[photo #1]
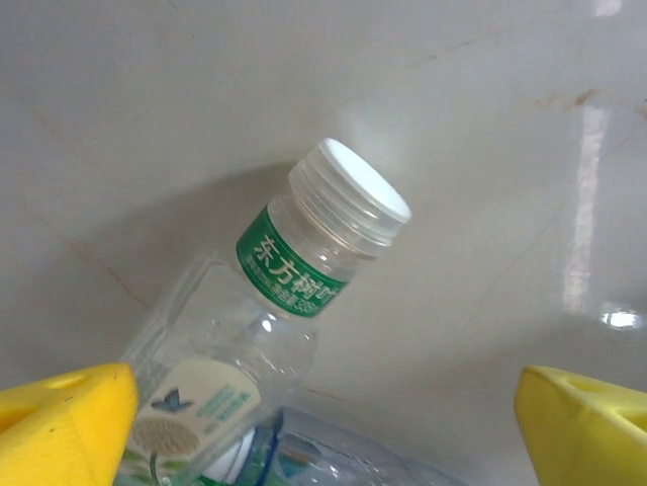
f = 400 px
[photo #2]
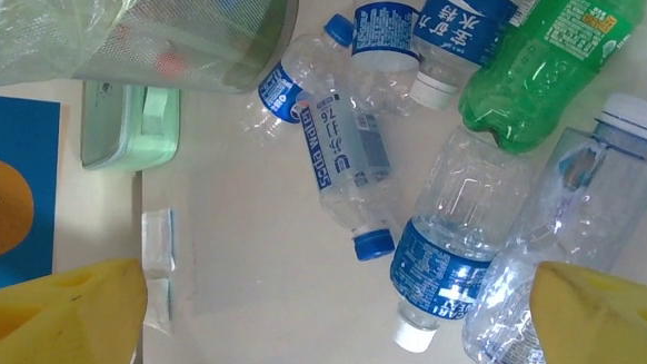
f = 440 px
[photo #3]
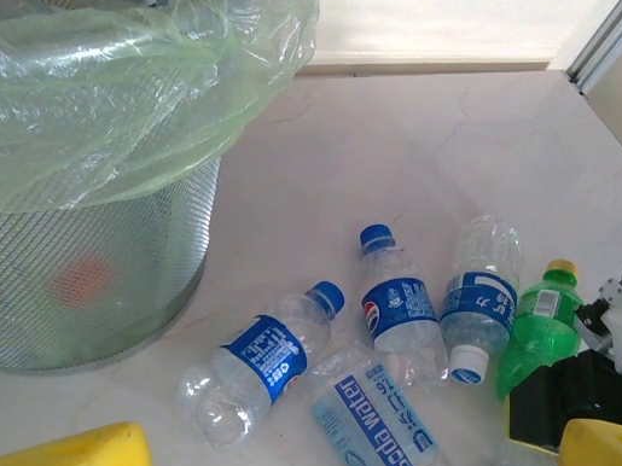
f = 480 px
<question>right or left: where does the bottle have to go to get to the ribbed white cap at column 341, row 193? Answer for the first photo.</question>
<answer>right</answer>
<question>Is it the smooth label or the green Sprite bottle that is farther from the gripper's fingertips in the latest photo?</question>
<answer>green Sprite bottle</answer>
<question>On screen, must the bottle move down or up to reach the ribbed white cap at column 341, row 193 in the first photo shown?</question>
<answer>up</answer>
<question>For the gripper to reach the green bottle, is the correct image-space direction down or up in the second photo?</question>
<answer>up</answer>
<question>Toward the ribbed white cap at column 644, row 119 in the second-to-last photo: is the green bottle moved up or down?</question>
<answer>down</answer>
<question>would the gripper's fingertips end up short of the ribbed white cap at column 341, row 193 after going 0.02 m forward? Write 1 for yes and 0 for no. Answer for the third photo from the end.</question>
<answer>1</answer>
